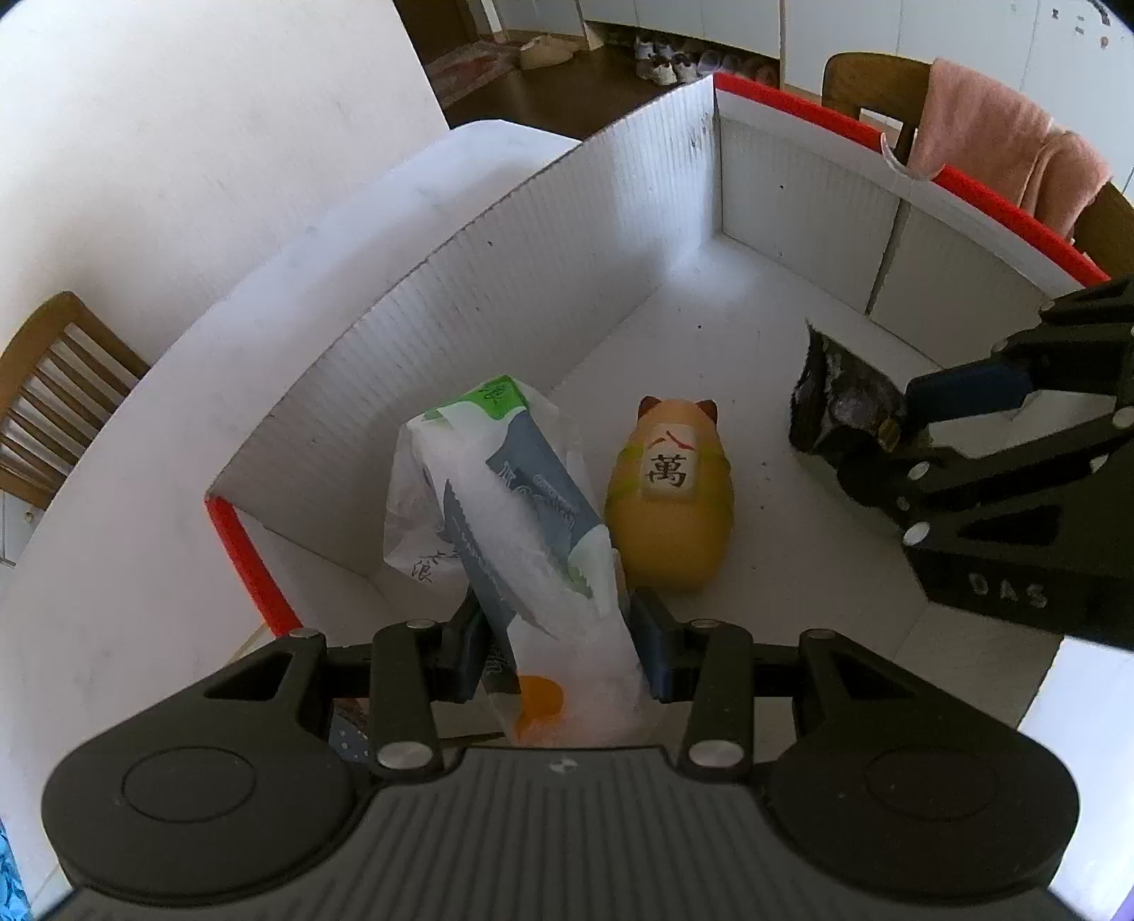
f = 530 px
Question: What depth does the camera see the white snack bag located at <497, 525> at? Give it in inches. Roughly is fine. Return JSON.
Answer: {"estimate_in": 5}

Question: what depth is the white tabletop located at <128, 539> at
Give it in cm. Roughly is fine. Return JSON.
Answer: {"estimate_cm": 29}

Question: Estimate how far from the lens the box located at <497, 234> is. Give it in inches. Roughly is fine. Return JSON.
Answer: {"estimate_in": 7}

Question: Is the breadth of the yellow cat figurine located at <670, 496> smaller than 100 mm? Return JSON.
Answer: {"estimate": true}

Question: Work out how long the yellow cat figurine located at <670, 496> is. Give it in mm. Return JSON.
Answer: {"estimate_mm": 70}

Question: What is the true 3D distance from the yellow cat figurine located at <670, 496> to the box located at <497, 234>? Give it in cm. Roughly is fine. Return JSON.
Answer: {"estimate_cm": 11}

